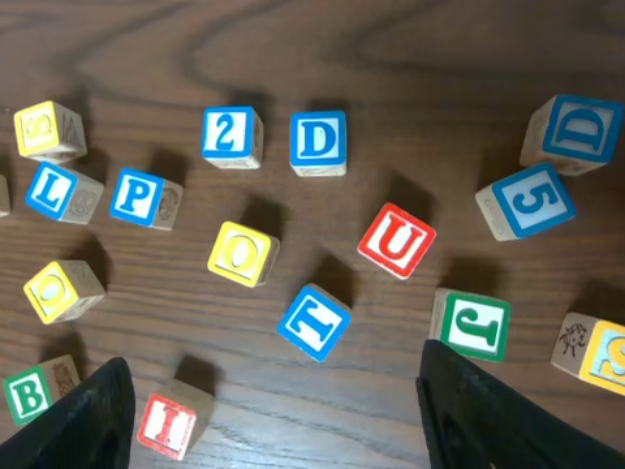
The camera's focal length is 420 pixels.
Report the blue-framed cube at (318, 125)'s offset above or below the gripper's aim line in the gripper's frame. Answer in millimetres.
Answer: 28 millimeters up.
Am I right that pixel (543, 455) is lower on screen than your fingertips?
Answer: Yes.
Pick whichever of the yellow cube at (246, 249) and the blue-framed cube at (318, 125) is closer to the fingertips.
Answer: The yellow cube.
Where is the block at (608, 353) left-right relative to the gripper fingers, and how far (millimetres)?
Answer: 160 millimeters right.
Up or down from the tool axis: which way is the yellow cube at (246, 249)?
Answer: Down.
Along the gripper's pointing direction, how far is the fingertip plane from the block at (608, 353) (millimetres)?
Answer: 83 millimeters.
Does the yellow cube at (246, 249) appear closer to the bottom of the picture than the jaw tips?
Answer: No.
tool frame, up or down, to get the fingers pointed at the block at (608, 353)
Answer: Down.
